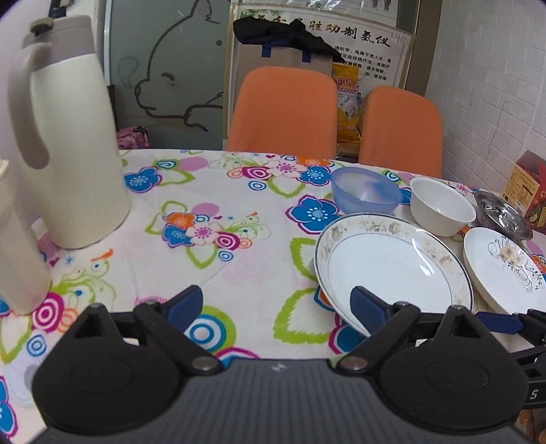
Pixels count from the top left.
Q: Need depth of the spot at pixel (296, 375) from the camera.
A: 5.5 cm.
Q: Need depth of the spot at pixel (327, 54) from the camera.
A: 93.1 cm.
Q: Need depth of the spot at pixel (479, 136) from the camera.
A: 75.8 cm.
